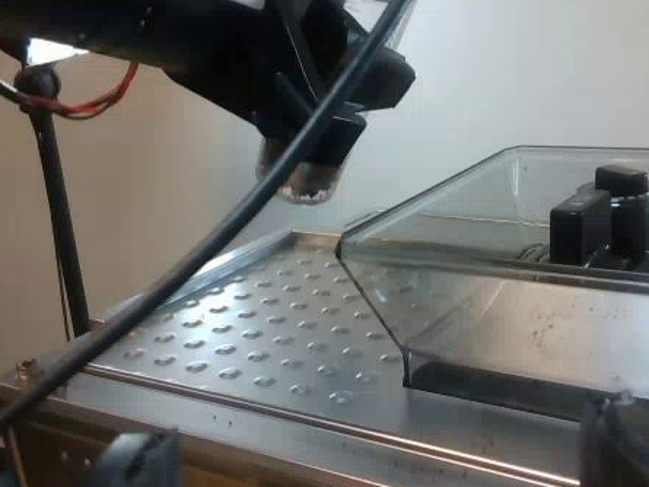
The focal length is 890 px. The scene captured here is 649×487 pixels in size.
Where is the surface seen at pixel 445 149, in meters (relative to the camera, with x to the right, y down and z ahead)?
(0.167, -0.130, 1.226)

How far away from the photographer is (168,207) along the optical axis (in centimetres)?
158.7

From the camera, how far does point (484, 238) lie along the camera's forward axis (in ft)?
1.264

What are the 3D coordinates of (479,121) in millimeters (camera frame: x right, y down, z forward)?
(206, -162, 1185)

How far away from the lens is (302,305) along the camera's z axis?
1.395 ft

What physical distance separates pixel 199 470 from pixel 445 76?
959mm

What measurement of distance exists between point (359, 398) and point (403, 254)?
61mm

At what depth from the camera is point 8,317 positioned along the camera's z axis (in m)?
2.038

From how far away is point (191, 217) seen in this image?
5.124 ft

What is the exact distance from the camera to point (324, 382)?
0.339m

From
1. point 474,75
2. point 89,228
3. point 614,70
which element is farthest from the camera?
point 89,228

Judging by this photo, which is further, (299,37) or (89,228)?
(89,228)

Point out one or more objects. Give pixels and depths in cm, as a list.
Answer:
- coffee machine (251, 334): 39.7 cm

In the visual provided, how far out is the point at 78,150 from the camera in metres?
1.665

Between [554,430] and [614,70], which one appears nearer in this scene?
[554,430]

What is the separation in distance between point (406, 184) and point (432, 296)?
3.259 ft

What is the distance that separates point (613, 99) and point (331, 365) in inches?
32.46

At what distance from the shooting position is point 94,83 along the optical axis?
5.233 ft
